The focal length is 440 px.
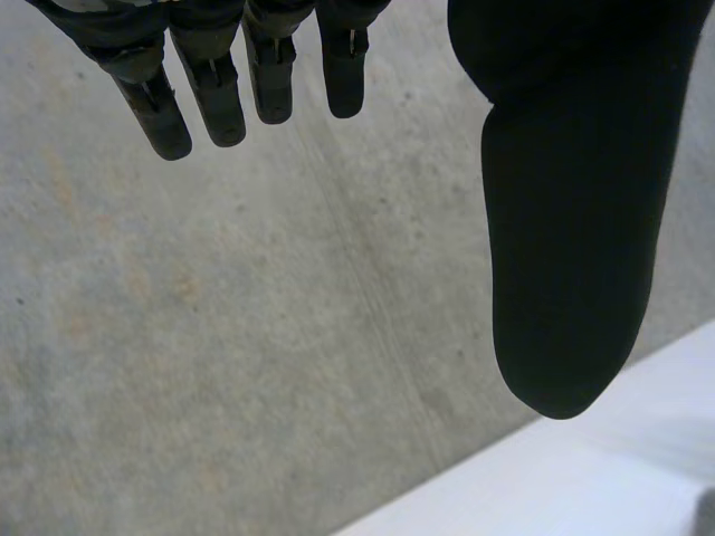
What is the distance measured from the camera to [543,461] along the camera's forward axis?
625 mm

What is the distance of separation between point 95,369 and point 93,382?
0.02 metres

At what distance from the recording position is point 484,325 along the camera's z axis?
721mm

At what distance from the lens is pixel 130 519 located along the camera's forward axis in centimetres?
57.8

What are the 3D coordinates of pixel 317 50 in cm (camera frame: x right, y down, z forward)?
(-6.5, -35.5, 70.0)

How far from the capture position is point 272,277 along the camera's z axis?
25.58 inches

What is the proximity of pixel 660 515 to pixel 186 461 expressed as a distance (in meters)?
0.59

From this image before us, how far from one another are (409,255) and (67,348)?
0.50 meters

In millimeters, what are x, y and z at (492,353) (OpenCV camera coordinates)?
(220, 134, 721)

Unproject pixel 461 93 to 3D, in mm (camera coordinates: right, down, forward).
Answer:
(178, -308, 752)

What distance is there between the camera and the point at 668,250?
0.82m

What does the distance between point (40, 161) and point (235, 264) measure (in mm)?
296

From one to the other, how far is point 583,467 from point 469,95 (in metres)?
0.60

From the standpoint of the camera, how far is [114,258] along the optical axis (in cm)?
60.4

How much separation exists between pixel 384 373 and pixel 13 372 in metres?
0.50

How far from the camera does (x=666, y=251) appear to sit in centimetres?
81.9

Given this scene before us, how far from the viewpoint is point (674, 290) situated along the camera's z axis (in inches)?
32.05

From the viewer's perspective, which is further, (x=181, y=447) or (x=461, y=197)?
(x=461, y=197)

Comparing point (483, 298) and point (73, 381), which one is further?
point (483, 298)

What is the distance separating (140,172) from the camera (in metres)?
0.62
